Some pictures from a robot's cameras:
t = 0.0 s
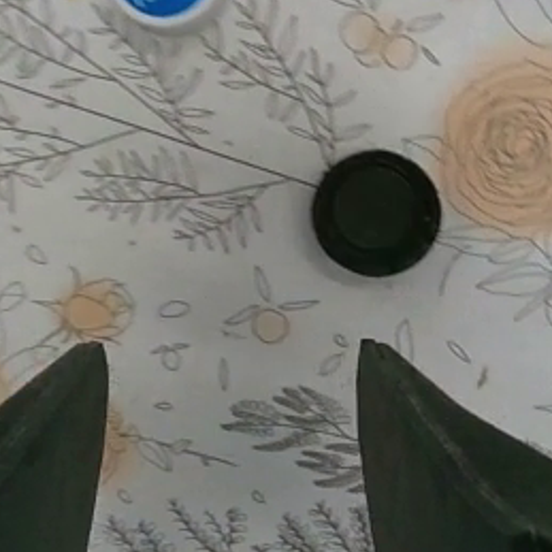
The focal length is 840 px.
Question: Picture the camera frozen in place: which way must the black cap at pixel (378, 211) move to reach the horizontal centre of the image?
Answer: Left

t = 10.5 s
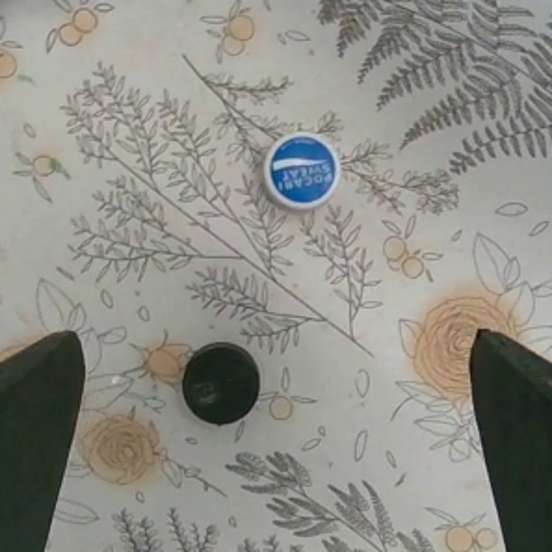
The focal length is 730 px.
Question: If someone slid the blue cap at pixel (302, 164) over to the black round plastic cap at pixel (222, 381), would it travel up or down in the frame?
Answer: Down

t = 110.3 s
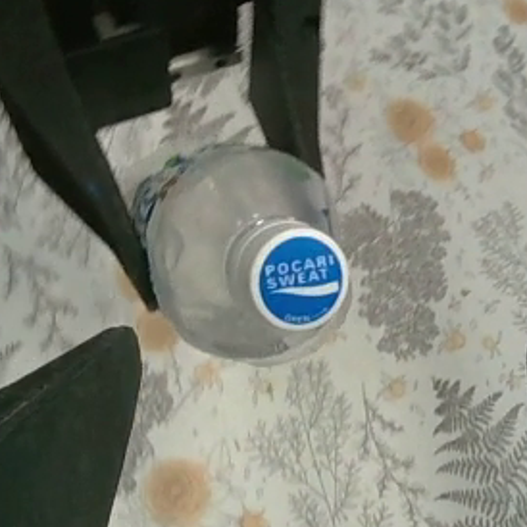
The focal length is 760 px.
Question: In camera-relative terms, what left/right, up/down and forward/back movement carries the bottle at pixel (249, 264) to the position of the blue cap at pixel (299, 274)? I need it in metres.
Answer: 0.014 meters right, then 0.003 meters down, then 0.001 meters forward

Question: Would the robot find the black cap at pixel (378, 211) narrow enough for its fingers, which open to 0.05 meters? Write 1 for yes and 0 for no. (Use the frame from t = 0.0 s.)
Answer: 1

